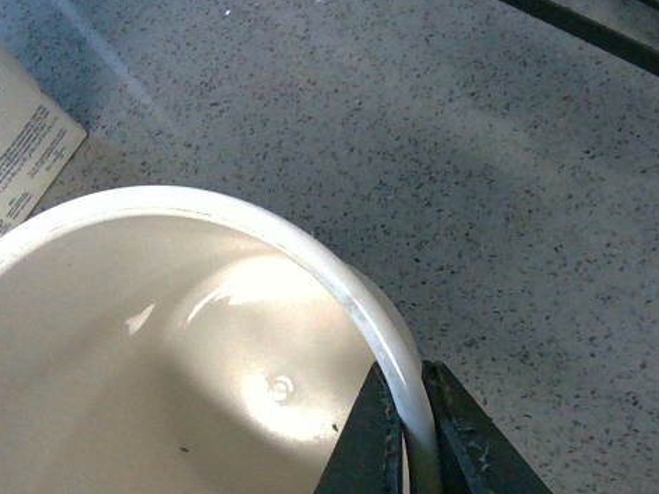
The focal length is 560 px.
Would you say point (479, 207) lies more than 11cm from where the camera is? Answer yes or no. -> Yes
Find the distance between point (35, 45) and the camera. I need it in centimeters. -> 33.0cm
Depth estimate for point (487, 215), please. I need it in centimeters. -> 25.9cm
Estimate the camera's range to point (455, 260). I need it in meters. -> 0.254m
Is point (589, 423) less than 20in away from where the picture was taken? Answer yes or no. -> Yes
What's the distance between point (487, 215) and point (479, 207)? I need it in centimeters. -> 0.6cm
